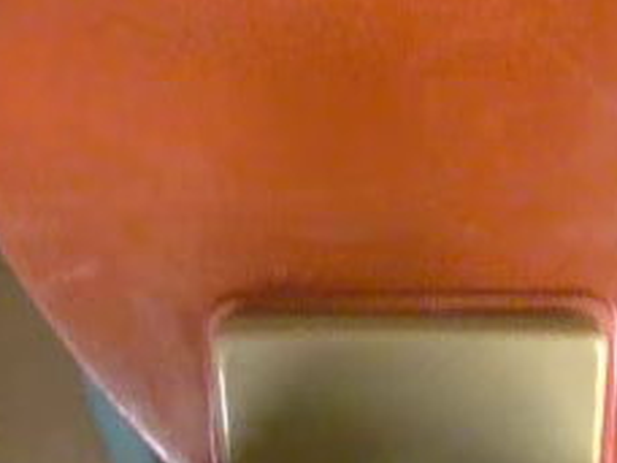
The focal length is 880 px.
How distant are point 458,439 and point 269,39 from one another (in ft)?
0.12

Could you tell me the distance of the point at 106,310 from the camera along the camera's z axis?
3.30 inches

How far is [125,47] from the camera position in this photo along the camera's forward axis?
0.250 feet

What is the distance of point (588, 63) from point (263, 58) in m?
0.03

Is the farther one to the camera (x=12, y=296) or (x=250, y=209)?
(x=12, y=296)

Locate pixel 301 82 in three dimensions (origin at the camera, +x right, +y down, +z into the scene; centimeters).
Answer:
(0.0, -1.3, 7.5)

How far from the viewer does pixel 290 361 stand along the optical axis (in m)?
0.08

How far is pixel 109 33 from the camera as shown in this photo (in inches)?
3.00

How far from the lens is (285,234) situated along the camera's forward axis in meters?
0.08

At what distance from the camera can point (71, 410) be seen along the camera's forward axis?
0.33 metres

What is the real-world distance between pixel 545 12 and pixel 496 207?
0.67 inches

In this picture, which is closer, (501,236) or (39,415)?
(501,236)

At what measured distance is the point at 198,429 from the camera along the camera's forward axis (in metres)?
0.09

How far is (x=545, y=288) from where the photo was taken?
0.08m

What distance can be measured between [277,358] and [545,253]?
0.082ft

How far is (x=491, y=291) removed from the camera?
0.08 meters

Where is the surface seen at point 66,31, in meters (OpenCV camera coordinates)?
(-0.020, -0.017, 0.077)

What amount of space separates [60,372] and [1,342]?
26 millimetres

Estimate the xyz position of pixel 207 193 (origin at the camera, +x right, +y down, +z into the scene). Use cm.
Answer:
(-0.9, -0.3, 7.9)

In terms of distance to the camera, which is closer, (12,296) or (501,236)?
(501,236)
